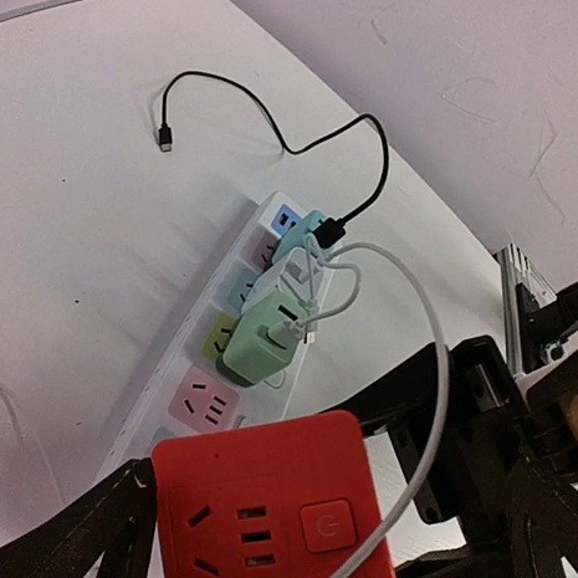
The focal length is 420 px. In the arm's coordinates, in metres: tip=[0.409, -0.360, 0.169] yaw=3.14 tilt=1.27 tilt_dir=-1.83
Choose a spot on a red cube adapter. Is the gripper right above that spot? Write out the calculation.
Red cube adapter: at (257, 492)
Going straight down, the gripper lands at: (331, 491)
Offset right in the image ≈ -0.012 m
Offset up in the image ≈ 0.000 m
Image right, in the arm's axes = (cos(yaw), sin(yaw)) = (cos(3.14), sin(3.14)) = (-1.000, 0.002)
Image up, in the arm's axes = (-sin(yaw), cos(yaw)) = (-0.002, -1.000)
Move = offset right × image right + offset up × image up = -0.012 × (-1.000, 0.002) + 0.000 × (-0.002, -1.000) = (0.012, 0.000) m
Goal = tip + move = (0.409, -0.360) + (0.012, 0.000) = (0.421, -0.360) m
Length of the move = √(0.012² + 0.000²) = 0.012 m
Lined up (within 0.02 m)? 0.012 < 0.02, so yes
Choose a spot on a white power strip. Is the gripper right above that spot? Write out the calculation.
White power strip: at (201, 399)
Going straight down, the gripper lands at: (331, 491)
Offset right in the image ≈ 0.010 m, after correcting for the viewing angle (in raw pixels, the point is left of the landing spot)
Offset up in the image ≈ 0.071 m
Image right, in the arm's axes = (cos(yaw), sin(yaw)) = (cos(3.14), sin(3.14)) = (-1.000, 0.002)
Image up, in the arm's axes = (-sin(yaw), cos(yaw)) = (-0.002, -1.000)
Move = offset right × image right + offset up × image up = 0.010 × (-1.000, 0.002) + 0.071 × (-0.002, -1.000) = (-0.010, -0.071) m
Goal = tip + move = (0.409, -0.360) + (-0.010, -0.071) = (0.399, -0.431) m
Length of the move = √((-0.010)² + (-0.071)²) = 0.072 m
Lined up (within 0.02 m)? 0.072 ≥ 0.02, so no
